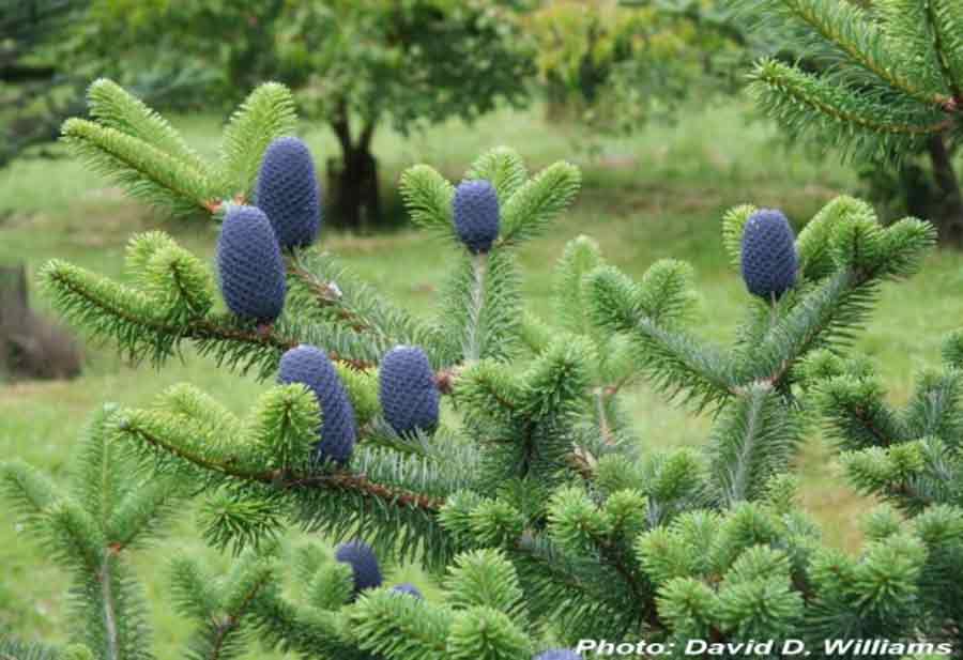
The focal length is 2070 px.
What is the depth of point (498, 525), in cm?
112.9
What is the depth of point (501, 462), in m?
1.18
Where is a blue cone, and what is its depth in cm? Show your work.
Pixel: (327, 400)
Edges: (300, 346), (349, 458)
Apparent span = √((349 − 300)² + (458 − 346)²) = 122 px
True span ≈ 6.6 cm
Depth = focal length × true span ÷ apparent span = 2070 × 6.6 ÷ 122 = 112.0 cm
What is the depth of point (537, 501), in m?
1.17
